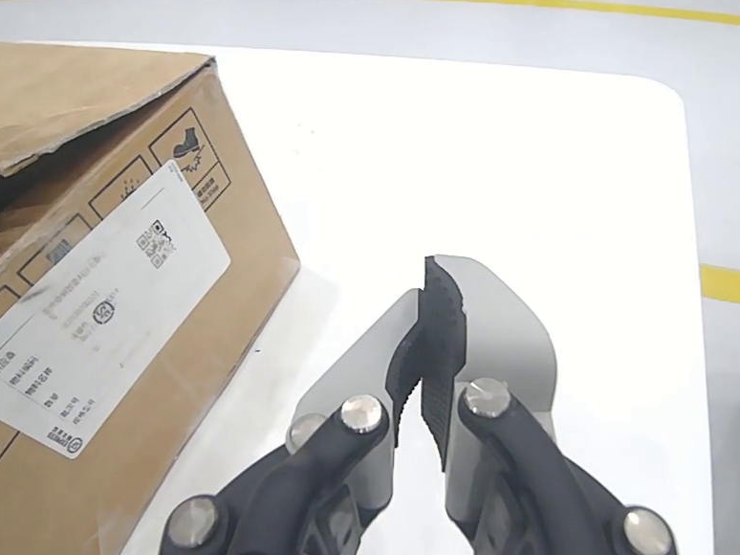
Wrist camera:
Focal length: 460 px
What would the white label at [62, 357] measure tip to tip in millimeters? 125 mm.
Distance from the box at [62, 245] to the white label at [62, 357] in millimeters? 48 mm.
